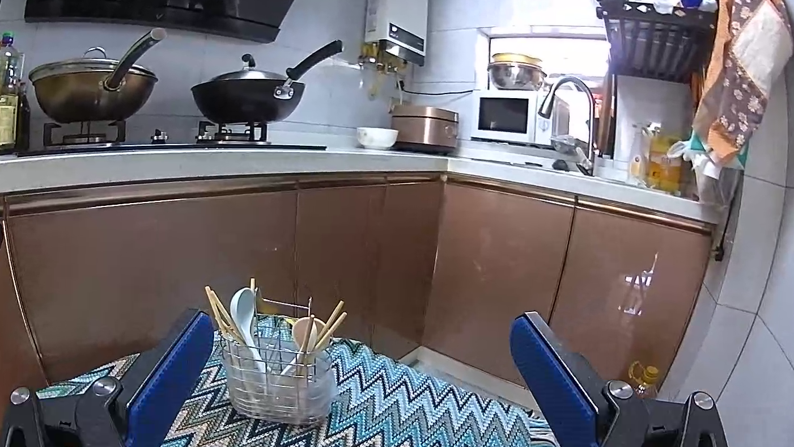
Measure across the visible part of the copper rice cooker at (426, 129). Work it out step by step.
True size ≈ 30.6 cm
Edges: (391, 126), (457, 132)
Size in the image = √((457 − 391)² + (132 − 126)²) = 66 px
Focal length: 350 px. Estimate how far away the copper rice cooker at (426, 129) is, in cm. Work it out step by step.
Depth = focal length × true size / size in the image = 350 × 30.6 / 66 = 162.3 cm
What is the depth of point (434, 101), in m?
1.736
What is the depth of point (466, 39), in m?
1.579
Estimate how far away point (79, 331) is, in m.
0.409
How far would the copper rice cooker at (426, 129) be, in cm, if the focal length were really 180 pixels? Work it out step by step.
Depth = focal length × true size / size in the image = 180 × 30.6 / 66 = 83.5 cm
